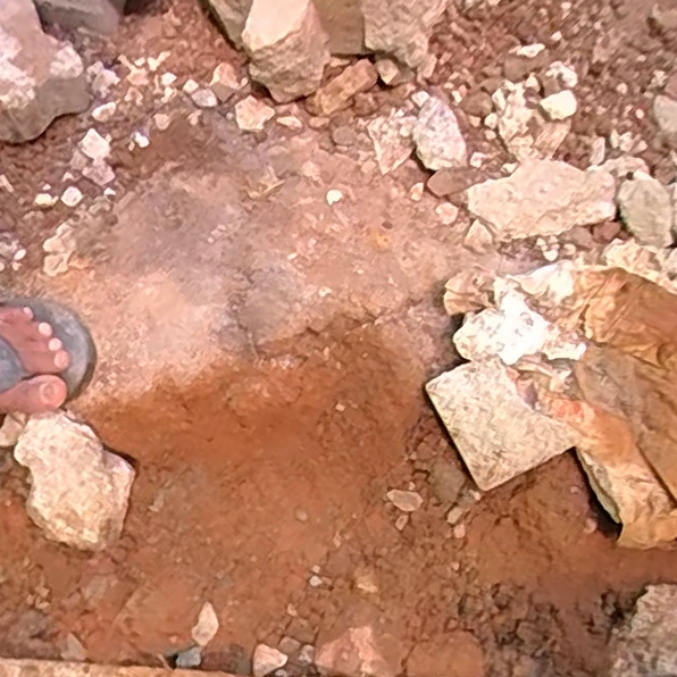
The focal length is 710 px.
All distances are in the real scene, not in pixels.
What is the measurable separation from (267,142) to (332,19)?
0.142 meters

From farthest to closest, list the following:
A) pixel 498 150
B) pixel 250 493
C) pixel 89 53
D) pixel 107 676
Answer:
pixel 89 53 → pixel 498 150 → pixel 250 493 → pixel 107 676

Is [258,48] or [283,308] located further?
[258,48]

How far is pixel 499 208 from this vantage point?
689mm

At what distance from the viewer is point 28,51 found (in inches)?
29.45

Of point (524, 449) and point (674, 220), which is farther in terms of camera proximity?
point (674, 220)

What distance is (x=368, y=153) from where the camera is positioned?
29.37 inches

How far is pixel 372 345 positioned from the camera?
0.640 m

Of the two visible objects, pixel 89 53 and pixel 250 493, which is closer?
pixel 250 493

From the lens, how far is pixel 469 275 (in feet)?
2.044

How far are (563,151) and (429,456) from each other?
1.157 feet

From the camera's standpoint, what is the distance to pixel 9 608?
63.4cm

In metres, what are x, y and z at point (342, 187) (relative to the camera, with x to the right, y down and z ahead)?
(0.004, -0.152, 0.716)

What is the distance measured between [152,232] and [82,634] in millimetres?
374

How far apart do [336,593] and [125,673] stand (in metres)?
0.188

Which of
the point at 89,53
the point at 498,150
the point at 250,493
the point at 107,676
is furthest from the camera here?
the point at 89,53

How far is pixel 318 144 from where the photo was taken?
0.744 metres

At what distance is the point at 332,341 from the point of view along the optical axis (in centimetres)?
63.8

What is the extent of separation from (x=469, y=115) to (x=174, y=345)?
1.308 ft

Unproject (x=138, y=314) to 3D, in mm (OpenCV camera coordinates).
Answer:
(-185, -23, 653)

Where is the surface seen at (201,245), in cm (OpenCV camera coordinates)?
(-13.2, -8.9, 68.4)

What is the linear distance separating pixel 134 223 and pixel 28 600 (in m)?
0.368

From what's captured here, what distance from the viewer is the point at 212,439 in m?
0.642
